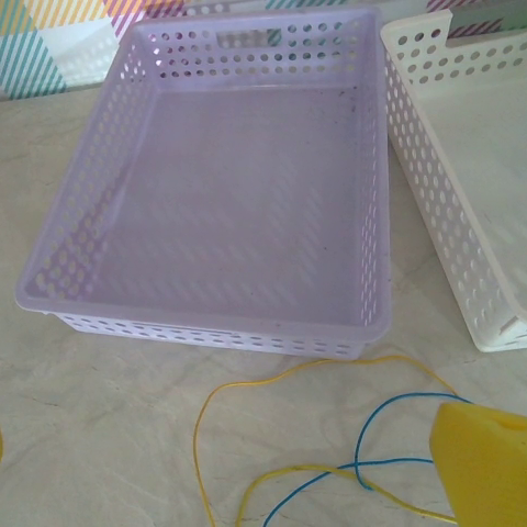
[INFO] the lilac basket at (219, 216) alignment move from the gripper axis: 7 millimetres to the right, then 66 millimetres down
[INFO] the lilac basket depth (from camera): 409 millimetres
